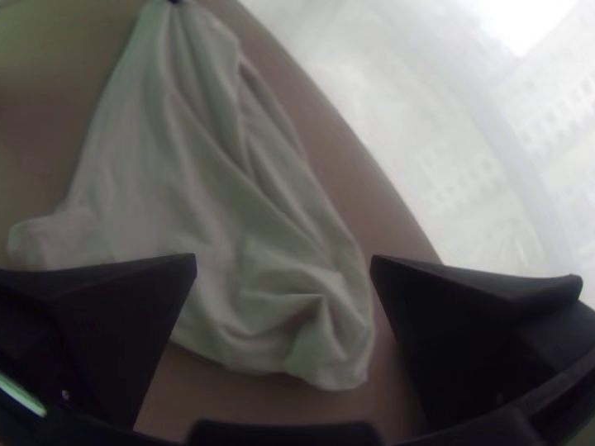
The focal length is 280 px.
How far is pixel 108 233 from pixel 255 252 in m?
0.160

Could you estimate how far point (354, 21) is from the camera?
576mm

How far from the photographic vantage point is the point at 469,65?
45.8 centimetres

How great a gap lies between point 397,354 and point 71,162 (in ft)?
1.562

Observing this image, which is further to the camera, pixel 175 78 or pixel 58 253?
pixel 175 78

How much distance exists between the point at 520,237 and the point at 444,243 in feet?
0.666

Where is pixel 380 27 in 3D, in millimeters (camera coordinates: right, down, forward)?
(208, -462, 544)

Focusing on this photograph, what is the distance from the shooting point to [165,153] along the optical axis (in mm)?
306

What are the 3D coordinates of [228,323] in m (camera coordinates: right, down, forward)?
(-0.068, 0.102, 0.268)

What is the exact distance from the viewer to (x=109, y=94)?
0.924ft

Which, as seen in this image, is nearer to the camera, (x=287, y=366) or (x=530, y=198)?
(x=287, y=366)

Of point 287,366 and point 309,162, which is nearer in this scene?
point 287,366

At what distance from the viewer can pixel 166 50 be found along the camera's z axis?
1.197 feet

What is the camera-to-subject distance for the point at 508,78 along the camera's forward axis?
41.0 centimetres

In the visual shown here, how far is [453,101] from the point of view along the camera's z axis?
521 millimetres

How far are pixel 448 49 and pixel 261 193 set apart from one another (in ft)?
1.711

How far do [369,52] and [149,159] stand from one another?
1.905 ft

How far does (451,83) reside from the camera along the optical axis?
0.505 meters

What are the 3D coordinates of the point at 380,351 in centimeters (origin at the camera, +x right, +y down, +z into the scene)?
(11.0, 17.2, 33.8)

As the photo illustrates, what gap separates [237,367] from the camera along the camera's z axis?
0.256 metres

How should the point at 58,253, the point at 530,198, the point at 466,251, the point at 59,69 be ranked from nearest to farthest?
1. the point at 58,253
2. the point at 59,69
3. the point at 530,198
4. the point at 466,251

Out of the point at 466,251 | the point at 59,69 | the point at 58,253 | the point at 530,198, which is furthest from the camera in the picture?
the point at 466,251

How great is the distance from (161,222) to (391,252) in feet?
1.045
